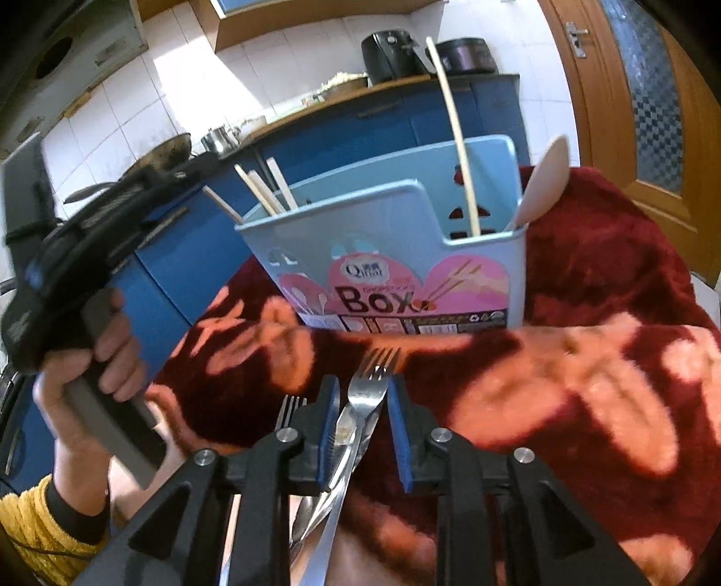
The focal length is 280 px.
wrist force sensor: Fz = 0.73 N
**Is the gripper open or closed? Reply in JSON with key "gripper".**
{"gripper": "open"}

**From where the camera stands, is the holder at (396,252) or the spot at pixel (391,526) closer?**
the spot at pixel (391,526)

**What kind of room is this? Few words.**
A home kitchen

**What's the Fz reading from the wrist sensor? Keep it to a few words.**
0.73 N

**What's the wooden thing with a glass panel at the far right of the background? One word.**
Door

